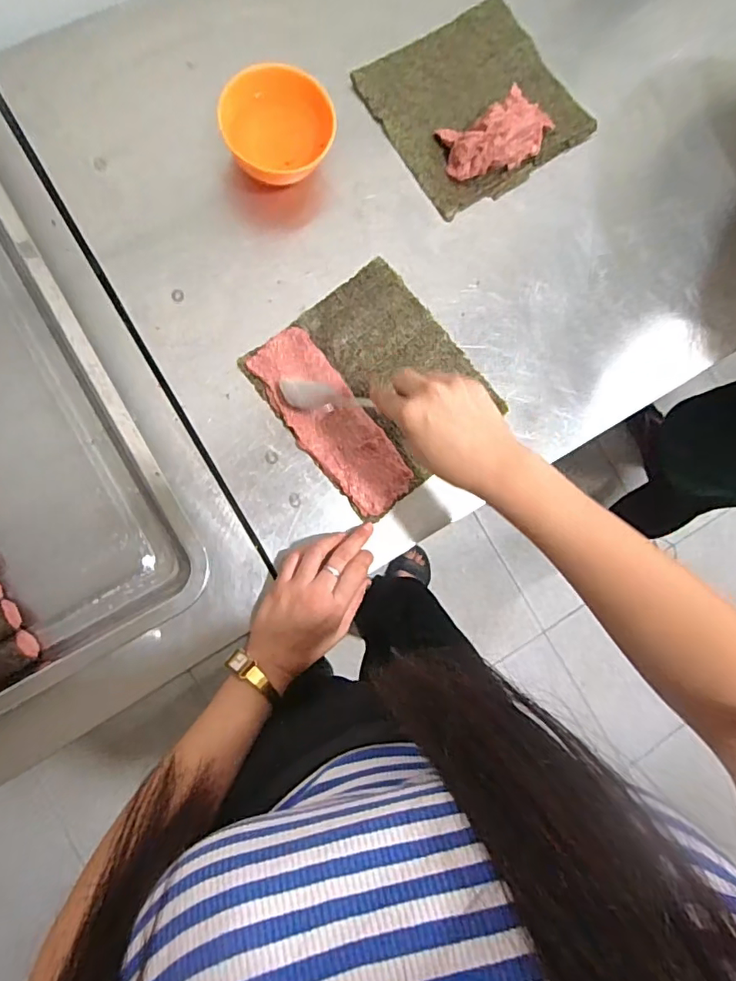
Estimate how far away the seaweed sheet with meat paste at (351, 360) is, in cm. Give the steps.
Opposite edges: (293, 320), (424, 482)
Actual size ≈ 19.8 cm
Size in pixels = √((424 - 293)² + (482 - 320)²) = 208 px
Focal length ≈ 530 px
Depth = focal length × actual size / size in pixels = 530 × 19.8 / 208 = 50.5 cm
